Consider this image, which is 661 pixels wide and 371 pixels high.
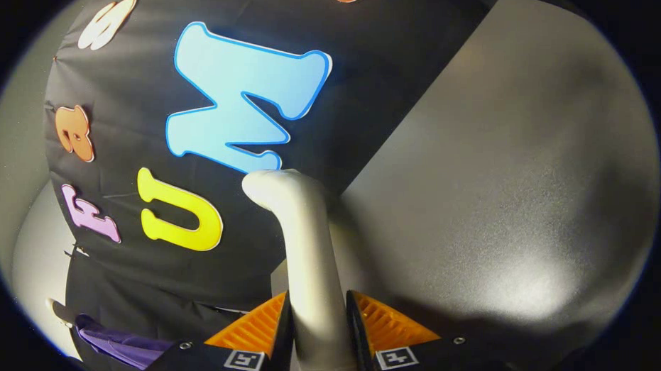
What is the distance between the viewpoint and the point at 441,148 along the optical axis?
0.145 meters

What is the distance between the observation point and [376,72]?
363 mm

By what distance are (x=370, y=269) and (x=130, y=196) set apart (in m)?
0.746

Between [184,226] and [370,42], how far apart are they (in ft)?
2.406

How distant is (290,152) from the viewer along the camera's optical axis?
472 millimetres

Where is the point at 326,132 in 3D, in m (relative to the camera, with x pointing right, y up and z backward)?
(-0.006, 0.119, -0.443)

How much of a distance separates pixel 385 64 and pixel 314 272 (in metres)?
0.393

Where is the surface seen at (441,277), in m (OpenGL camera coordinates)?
(0.067, -0.062, -0.117)

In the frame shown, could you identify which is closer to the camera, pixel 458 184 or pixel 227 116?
pixel 458 184

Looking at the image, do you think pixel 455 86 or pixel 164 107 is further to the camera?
pixel 164 107

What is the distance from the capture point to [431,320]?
110 mm

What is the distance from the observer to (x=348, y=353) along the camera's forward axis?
0.090 meters

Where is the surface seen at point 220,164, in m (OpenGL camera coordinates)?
(-0.250, 0.056, -0.487)

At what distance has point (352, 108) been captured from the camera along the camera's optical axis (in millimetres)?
410

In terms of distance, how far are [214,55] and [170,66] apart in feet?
0.347

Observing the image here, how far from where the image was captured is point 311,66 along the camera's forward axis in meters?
0.354

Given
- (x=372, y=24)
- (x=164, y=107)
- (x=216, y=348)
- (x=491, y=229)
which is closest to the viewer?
(x=216, y=348)

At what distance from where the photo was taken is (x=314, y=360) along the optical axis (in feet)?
0.281

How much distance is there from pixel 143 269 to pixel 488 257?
44.85 inches

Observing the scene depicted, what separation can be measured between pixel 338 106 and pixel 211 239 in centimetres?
58.3

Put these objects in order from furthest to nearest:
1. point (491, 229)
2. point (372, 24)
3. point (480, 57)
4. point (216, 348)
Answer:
point (372, 24)
point (480, 57)
point (491, 229)
point (216, 348)

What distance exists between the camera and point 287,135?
0.445 m

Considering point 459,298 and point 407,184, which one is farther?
point 407,184
